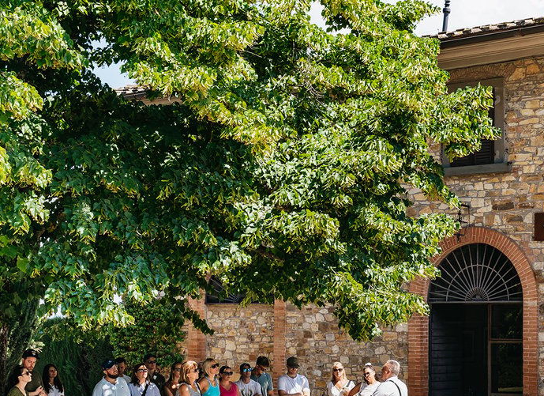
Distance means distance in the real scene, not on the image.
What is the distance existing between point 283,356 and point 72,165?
9163mm

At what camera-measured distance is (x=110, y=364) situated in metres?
12.5

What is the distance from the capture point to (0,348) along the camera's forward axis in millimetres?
12224

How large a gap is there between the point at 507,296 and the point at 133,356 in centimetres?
778

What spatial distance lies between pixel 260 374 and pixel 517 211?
213 inches

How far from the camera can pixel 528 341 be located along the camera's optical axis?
1563 centimetres

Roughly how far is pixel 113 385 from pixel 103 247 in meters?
2.60

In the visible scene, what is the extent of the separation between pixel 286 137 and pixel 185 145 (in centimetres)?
134

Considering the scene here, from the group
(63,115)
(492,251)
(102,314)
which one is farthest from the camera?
(492,251)

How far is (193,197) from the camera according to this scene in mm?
10346

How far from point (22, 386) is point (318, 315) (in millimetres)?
7548

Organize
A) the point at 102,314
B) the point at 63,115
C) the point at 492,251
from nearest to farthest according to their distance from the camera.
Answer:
1. the point at 102,314
2. the point at 63,115
3. the point at 492,251

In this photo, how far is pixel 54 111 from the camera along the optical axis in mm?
11161

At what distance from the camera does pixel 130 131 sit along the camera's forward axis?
10650mm

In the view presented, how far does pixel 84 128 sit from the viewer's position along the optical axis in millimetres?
11217

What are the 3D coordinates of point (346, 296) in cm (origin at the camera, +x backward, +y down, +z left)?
(-1085, 110, -83)

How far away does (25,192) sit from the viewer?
969 centimetres

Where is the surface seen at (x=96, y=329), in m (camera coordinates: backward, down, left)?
(-12.92, 1.74, 2.32)

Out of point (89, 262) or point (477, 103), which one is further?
point (477, 103)

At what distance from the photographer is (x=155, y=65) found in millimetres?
9828

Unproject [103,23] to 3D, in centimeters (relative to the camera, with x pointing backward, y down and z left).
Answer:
(-1065, -186, 180)

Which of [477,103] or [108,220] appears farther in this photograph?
[477,103]

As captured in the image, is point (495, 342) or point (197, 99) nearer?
point (197, 99)
